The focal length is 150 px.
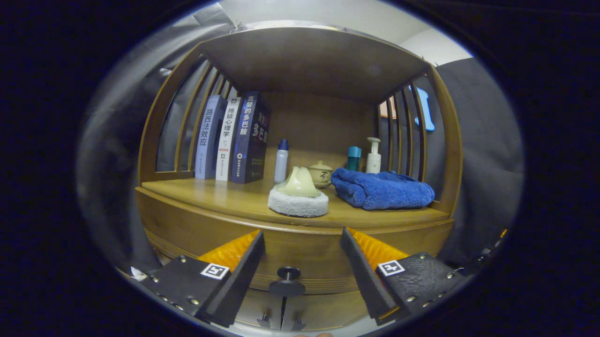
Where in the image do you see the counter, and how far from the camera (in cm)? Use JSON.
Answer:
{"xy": [225, 196], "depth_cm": 20.1}

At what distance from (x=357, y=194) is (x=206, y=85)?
49.0 centimetres

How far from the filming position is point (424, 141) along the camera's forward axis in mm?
260

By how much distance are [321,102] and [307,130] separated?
0.138 meters

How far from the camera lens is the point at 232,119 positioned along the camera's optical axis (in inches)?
13.23

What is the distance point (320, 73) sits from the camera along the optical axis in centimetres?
34.9

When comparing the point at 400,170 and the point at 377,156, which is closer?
the point at 400,170

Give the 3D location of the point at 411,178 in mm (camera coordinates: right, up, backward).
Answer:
(236, -10, -280)

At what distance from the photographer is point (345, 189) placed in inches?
10.44

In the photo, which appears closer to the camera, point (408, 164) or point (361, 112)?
point (408, 164)

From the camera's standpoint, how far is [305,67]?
1.071 feet

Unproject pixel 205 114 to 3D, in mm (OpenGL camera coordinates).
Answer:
(-255, 177, -306)

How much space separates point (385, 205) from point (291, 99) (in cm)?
50.0

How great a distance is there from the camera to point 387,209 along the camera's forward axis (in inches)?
8.48

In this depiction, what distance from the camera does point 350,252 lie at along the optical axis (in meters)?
0.114

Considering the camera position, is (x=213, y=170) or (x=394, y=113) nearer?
(x=213, y=170)

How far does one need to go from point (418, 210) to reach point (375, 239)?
16.7 cm

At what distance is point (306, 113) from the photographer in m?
0.504
